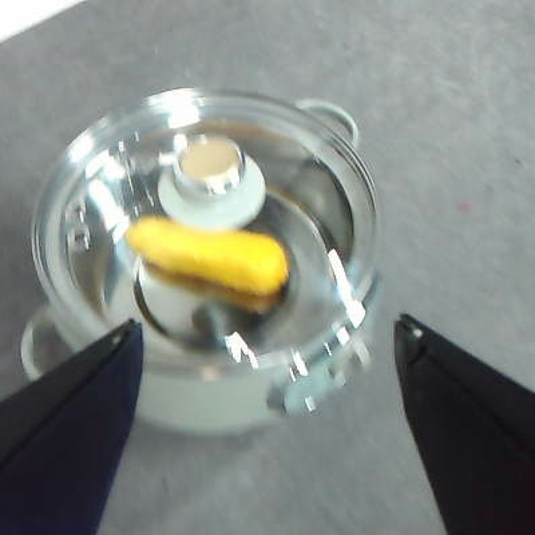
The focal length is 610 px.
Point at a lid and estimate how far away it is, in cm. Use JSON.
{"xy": [191, 157], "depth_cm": 38.9}
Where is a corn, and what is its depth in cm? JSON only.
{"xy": [245, 261], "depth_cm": 48.1}
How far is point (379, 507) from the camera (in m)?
0.448
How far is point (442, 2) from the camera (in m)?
0.784
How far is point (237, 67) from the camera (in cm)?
70.8
